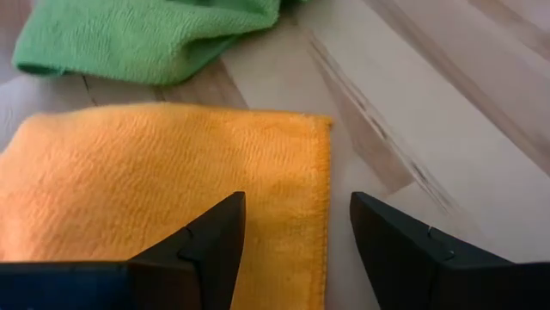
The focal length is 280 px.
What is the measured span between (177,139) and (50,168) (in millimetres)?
52

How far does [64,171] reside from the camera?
0.111m

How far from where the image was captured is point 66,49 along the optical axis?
0.452ft

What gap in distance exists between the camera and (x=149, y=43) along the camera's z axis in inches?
5.24

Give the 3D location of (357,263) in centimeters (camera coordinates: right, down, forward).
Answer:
(2.9, 3.8, 10.0)

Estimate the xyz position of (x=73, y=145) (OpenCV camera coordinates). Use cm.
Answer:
(-8.6, -0.5, 11.6)

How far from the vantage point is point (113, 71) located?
137 mm

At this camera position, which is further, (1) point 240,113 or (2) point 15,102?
(2) point 15,102

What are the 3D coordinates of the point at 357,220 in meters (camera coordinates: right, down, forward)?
(0.028, 0.022, 0.098)

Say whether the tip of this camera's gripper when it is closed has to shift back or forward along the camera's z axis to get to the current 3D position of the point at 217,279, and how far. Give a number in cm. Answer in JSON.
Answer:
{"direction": "back", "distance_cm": 3.9}

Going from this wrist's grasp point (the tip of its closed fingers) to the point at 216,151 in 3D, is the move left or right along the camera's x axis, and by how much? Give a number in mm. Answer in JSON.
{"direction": "left", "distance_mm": 36}

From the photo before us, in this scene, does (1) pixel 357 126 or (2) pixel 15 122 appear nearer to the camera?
(1) pixel 357 126

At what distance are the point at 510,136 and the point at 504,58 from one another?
0.137 ft

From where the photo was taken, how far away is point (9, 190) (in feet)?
0.362

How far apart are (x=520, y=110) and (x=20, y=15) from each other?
11.79 inches

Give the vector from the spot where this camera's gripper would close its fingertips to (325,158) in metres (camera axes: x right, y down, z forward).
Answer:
(0.010, -0.019, 0.007)

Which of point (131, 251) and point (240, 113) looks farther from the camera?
point (240, 113)

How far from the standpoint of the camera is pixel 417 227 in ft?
0.245

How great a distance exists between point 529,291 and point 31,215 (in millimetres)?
146

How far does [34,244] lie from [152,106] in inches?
2.69

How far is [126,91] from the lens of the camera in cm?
14.9

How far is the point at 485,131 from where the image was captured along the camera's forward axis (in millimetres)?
114

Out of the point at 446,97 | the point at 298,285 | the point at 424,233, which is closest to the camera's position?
the point at 424,233

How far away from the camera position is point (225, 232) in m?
0.076

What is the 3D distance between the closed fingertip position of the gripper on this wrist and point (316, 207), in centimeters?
0.5

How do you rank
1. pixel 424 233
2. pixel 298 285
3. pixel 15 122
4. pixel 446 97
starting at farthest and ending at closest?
pixel 15 122
pixel 446 97
pixel 298 285
pixel 424 233

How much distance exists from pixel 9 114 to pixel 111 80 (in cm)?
5.9
